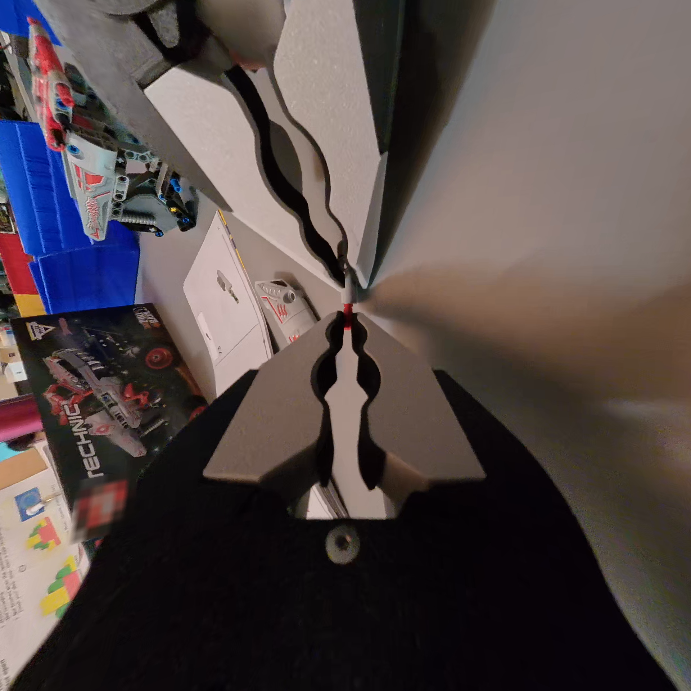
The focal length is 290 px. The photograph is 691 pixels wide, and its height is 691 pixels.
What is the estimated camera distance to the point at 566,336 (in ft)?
0.33

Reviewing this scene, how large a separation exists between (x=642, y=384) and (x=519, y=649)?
0.301 feet

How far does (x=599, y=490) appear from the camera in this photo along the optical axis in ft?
0.35

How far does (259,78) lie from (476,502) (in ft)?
0.77

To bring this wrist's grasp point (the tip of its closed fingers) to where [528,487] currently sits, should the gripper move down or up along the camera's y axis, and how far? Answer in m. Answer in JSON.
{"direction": "down", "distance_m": 0.045}

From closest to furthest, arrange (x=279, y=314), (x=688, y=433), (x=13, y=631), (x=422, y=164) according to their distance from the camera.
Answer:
(x=688, y=433) < (x=422, y=164) < (x=279, y=314) < (x=13, y=631)

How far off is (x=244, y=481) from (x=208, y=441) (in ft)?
0.05

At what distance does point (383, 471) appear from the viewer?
0.07m

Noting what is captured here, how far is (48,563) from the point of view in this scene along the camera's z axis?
333mm

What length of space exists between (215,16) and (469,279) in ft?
0.39

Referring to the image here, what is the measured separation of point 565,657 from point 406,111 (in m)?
0.16

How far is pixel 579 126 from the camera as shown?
8.8 cm

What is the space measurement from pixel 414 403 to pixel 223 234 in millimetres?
228

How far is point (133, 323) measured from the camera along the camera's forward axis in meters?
0.39

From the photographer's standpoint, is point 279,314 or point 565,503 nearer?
point 565,503

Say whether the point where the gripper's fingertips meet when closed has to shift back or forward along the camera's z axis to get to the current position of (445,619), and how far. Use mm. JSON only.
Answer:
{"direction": "back", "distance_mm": 111}

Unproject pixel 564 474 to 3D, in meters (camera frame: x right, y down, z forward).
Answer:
(0.085, 0.050, 0.112)

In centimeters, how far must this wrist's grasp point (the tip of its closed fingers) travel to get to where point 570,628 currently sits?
12.8

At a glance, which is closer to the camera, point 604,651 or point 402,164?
point 604,651

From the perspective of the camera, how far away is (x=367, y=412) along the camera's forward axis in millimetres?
81

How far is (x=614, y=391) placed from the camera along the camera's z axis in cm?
9.6

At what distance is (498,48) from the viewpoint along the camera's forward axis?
0.10 m

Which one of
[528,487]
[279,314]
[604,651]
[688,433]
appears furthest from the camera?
[279,314]

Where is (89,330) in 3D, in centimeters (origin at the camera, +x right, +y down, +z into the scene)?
(-31.4, -1.8, 35.5)

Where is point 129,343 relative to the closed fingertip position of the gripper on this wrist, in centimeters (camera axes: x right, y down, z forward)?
(-27.4, 1.1, 21.4)

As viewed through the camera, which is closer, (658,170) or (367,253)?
(658,170)

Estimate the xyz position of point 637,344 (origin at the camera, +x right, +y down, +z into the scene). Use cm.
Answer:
(9.1, 0.0, 9.0)
